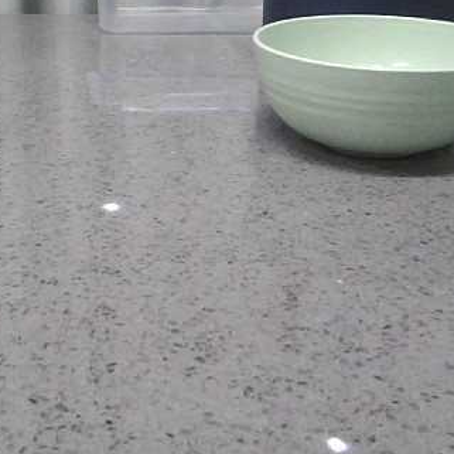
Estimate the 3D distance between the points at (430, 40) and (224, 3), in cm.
39.3
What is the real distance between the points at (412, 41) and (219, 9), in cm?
38.8
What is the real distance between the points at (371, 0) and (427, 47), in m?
0.075
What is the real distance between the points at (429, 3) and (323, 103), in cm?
20.0
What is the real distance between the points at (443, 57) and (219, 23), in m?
0.406
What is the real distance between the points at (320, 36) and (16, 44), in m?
0.436
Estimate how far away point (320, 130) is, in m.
0.345
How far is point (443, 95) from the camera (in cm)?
31.7
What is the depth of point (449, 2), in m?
0.483
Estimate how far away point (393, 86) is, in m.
0.314
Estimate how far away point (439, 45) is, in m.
0.412
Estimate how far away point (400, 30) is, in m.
0.424
